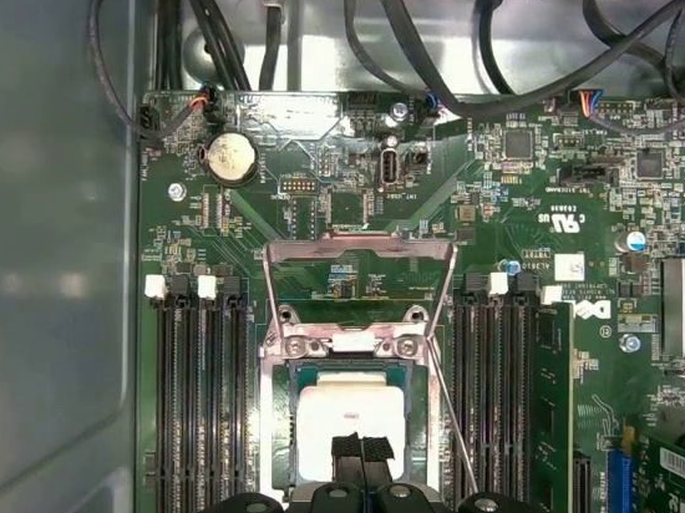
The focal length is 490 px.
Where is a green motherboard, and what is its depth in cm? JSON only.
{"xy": [512, 238], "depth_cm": 21.5}
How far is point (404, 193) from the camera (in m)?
0.215
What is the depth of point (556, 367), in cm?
19.0
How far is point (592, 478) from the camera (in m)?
0.213
